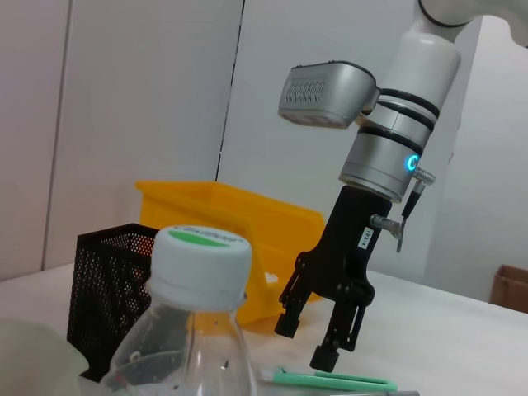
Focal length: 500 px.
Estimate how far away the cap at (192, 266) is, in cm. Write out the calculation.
Real size ≈ 2.9 cm
Edges: (152, 260), (248, 276)
Size in pixels = √((248 - 152)² + (276 - 260)²) = 97 px
Distance from the camera = focal length × real size / size in pixels = 500 × 2.9 / 97 = 14.9 cm
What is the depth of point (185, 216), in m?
0.532
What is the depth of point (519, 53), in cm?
237.6
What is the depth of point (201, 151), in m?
0.928
